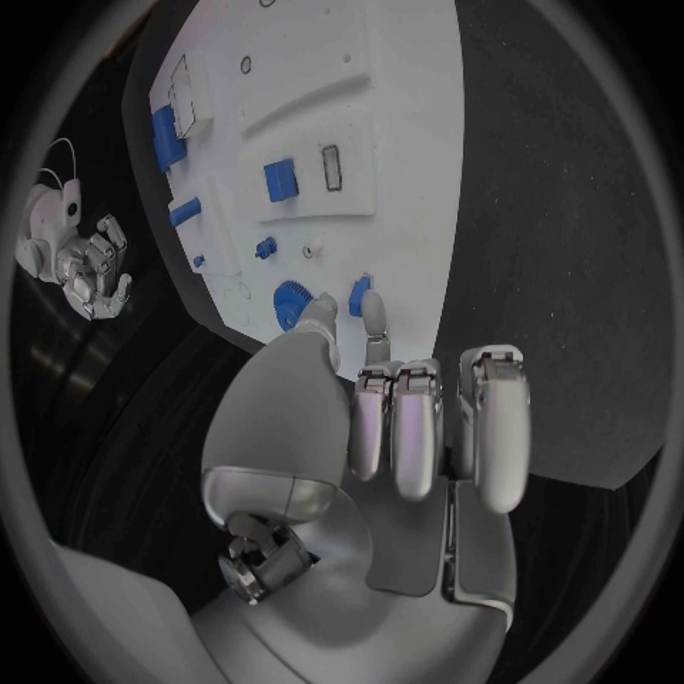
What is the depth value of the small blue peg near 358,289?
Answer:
around 14.7 cm
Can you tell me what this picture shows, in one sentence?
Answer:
A wrist-camera view of a silver robot hand reaching toward blue parts, including a gear, on a white work surface, with another robot hand off to the left.
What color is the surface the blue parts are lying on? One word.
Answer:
White
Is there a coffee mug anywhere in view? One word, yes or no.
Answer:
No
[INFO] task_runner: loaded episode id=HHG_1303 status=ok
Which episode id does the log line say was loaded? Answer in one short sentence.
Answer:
The loaded episode id is HHG_1303.
